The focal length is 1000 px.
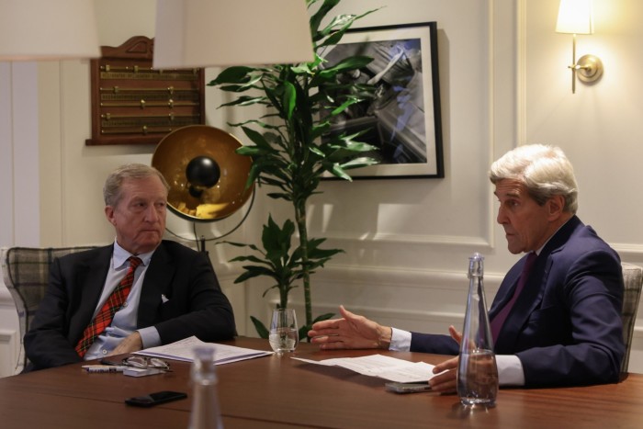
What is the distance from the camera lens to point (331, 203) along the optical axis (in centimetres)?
537

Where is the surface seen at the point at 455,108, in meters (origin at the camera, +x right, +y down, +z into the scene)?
(0.66, -0.52, 4.95)

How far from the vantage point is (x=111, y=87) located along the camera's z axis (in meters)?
4.63

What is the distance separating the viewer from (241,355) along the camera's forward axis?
2887mm

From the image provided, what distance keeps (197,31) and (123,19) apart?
3.10 m

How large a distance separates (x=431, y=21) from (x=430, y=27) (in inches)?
2.5

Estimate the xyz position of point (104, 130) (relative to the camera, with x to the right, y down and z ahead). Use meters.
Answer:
(-0.99, -0.38, 4.59)

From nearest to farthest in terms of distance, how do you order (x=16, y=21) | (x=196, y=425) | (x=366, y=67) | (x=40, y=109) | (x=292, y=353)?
(x=196, y=425) → (x=16, y=21) → (x=292, y=353) → (x=40, y=109) → (x=366, y=67)

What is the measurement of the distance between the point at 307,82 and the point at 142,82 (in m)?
0.79

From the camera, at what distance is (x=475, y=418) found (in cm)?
213

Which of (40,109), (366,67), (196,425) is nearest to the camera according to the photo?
(196,425)

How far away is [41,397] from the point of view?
7.97 ft

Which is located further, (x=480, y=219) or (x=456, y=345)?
(x=480, y=219)

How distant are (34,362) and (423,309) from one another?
7.48ft

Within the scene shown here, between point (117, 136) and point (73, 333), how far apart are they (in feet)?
4.69

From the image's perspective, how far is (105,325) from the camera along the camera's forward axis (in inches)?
138

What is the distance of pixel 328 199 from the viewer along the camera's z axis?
17.6 feet

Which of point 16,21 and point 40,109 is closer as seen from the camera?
point 16,21

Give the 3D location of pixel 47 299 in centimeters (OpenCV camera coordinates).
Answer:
(-96, 30, 353)

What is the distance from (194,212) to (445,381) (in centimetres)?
270

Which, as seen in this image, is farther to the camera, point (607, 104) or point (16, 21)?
point (607, 104)

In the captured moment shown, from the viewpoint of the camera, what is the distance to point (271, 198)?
555 cm

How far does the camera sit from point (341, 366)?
2.71 metres
